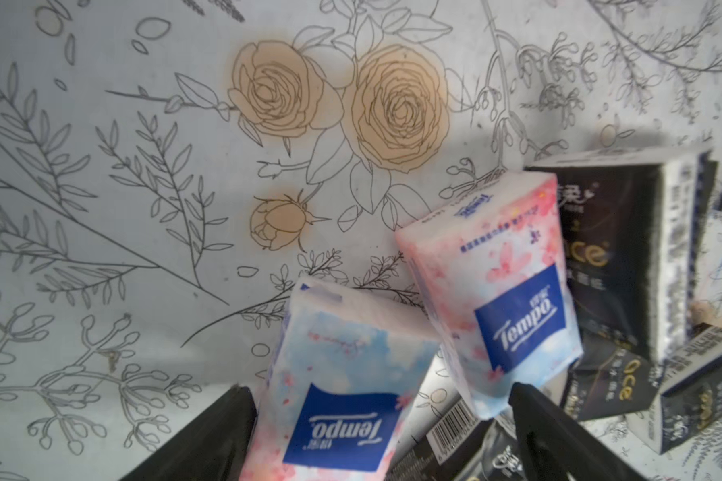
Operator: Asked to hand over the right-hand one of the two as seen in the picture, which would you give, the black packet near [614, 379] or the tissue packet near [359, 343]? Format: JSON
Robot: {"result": "the black packet"}
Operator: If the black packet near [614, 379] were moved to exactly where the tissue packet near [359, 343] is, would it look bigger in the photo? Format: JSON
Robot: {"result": "yes"}
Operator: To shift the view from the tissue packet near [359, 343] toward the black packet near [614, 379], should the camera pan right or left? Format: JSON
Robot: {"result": "right"}
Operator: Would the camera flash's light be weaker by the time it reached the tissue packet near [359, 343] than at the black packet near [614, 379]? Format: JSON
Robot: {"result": "no"}
